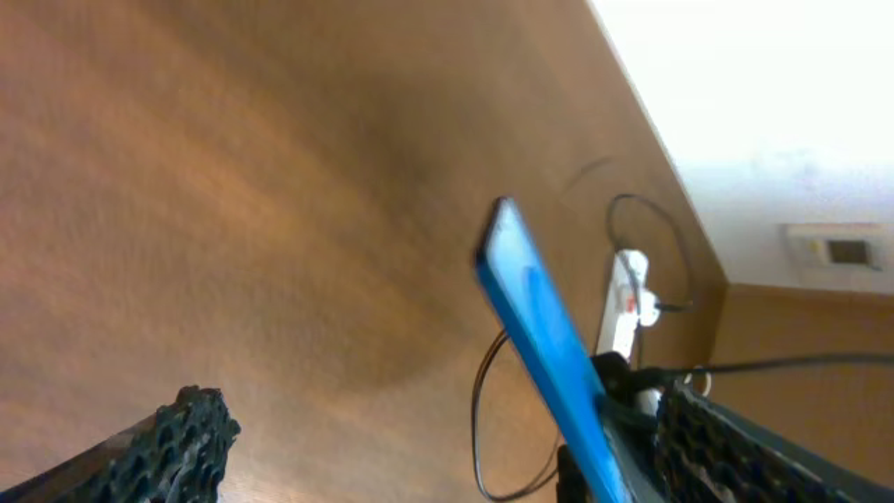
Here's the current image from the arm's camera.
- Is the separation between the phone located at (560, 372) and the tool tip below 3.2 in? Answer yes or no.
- no
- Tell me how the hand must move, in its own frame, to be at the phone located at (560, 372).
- right by 2.0 in, down by 2.7 in and forward by 3.6 in
